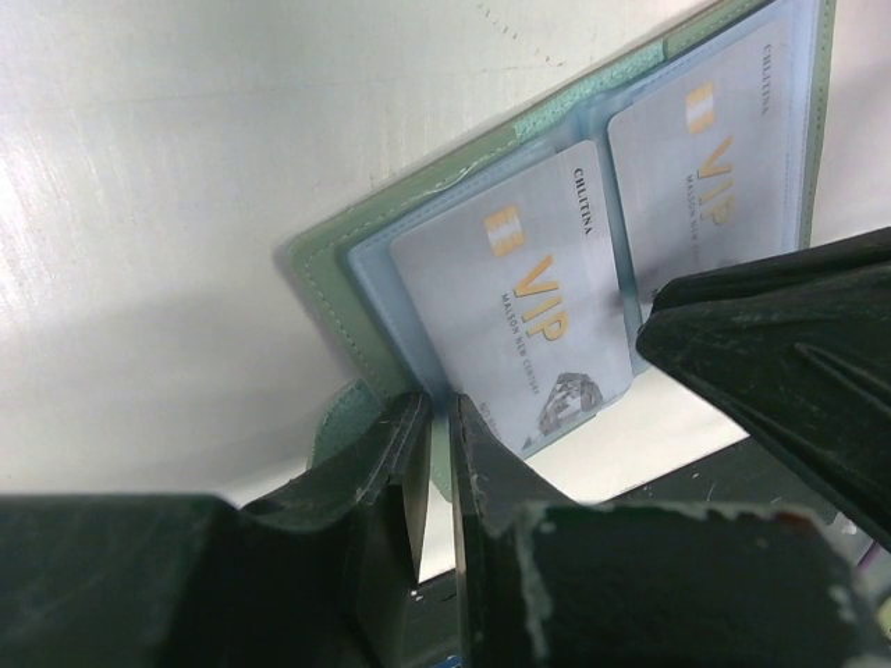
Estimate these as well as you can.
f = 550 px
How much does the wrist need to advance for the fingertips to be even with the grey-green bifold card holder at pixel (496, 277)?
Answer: 15 millimetres
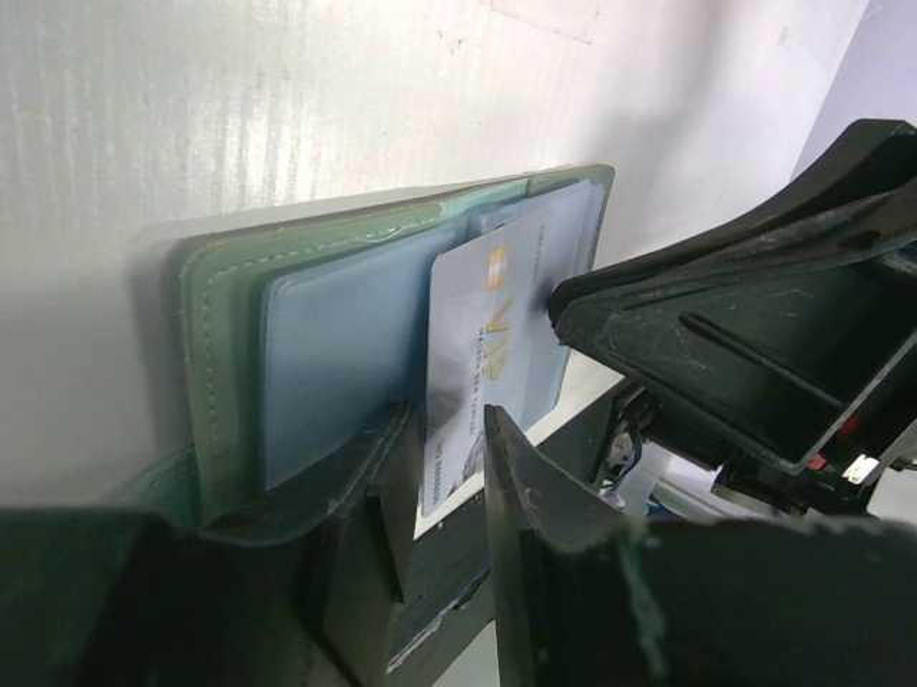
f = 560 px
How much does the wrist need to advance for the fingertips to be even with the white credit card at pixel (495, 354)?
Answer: 25 millimetres
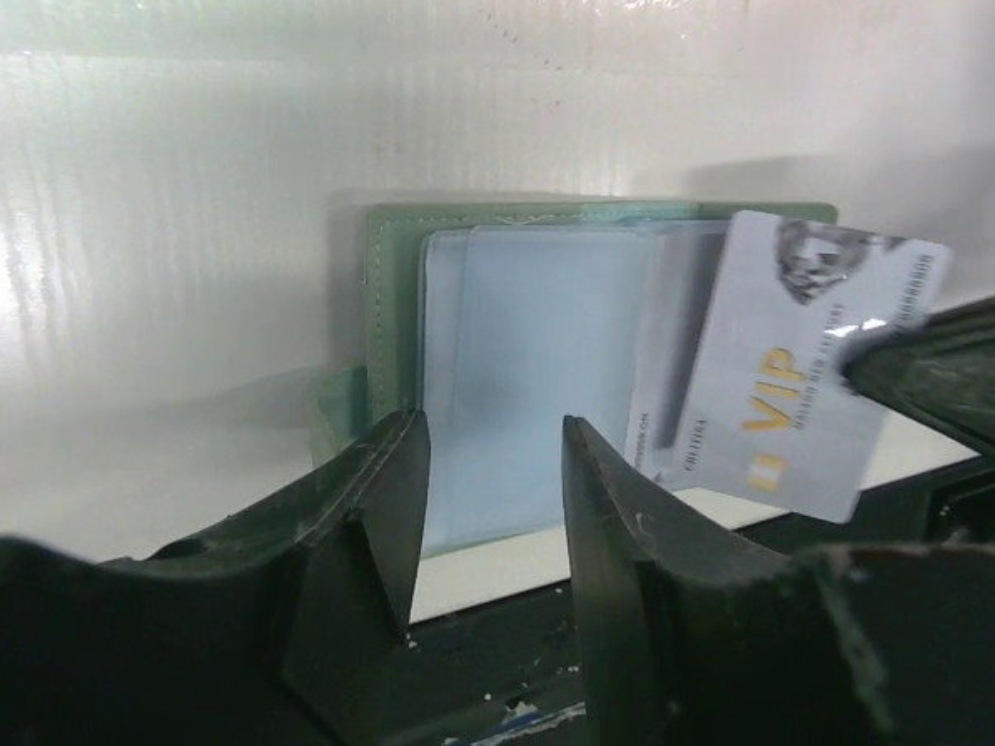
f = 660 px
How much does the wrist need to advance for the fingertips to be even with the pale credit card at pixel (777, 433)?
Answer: 22 millimetres
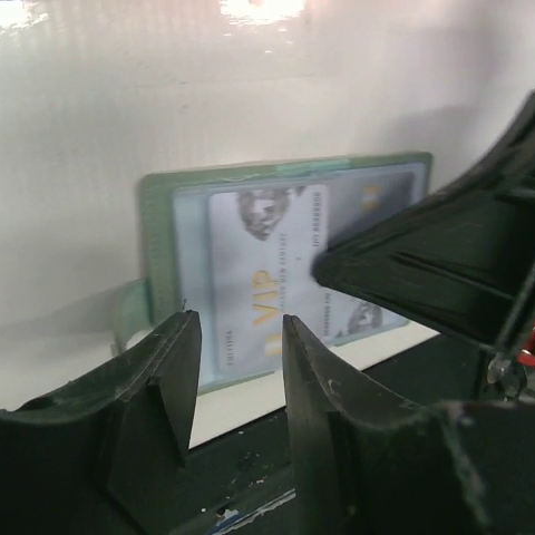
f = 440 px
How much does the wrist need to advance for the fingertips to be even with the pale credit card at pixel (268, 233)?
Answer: 51 millimetres
